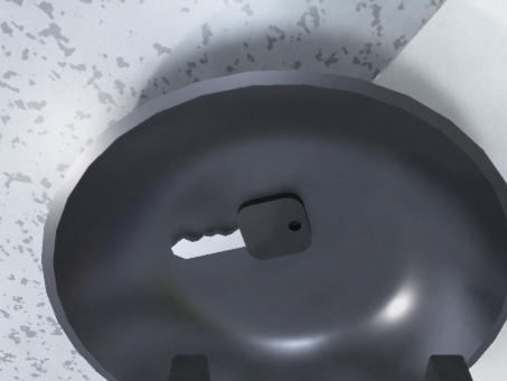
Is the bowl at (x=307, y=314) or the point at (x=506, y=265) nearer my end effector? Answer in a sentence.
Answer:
Go with the bowl.
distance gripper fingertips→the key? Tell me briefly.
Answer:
approx 4.4cm
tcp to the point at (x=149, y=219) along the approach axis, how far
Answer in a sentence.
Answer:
I'd say 3.1cm.
